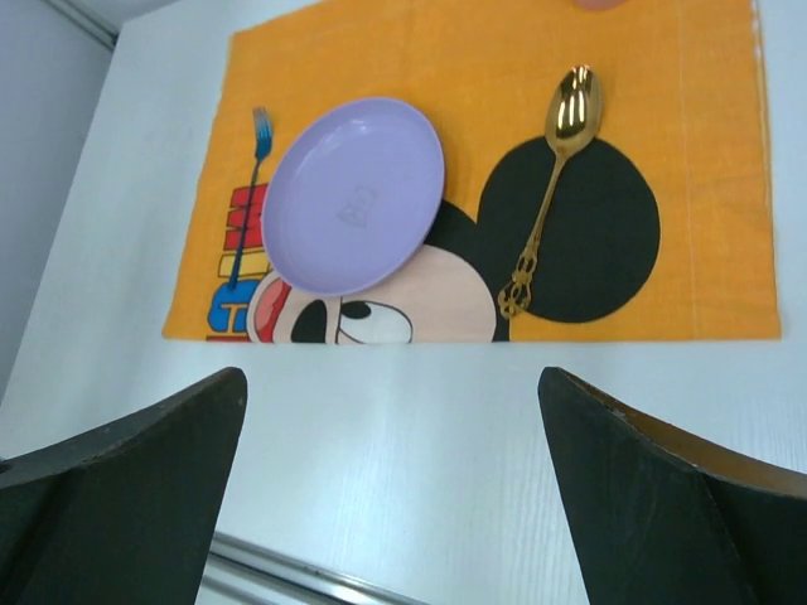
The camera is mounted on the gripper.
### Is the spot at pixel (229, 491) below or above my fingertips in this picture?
below

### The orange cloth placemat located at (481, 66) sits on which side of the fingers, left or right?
right

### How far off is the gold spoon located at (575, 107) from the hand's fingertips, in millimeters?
322

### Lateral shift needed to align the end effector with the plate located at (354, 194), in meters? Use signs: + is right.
-0.043

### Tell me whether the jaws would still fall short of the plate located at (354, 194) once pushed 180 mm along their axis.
yes

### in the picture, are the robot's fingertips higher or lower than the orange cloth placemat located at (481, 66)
lower

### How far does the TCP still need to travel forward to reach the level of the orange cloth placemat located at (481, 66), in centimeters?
38.5

